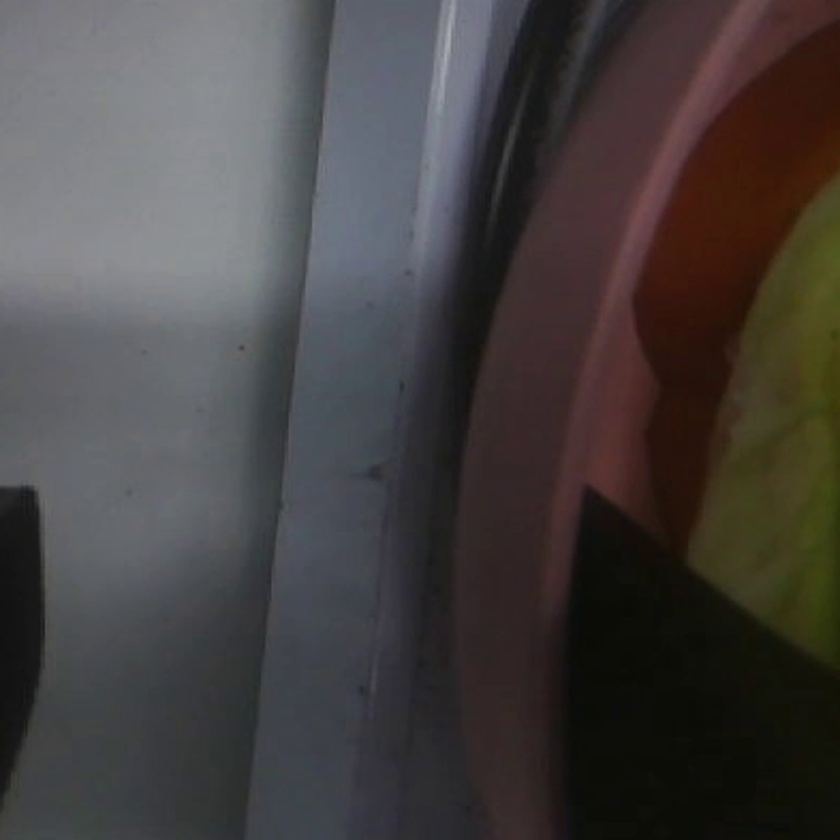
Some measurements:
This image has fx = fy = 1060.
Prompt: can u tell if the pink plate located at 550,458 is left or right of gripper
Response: right

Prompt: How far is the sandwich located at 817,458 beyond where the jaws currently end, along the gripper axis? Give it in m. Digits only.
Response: 0.017

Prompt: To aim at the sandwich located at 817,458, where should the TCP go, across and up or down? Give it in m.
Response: right 0.069; up 0.003

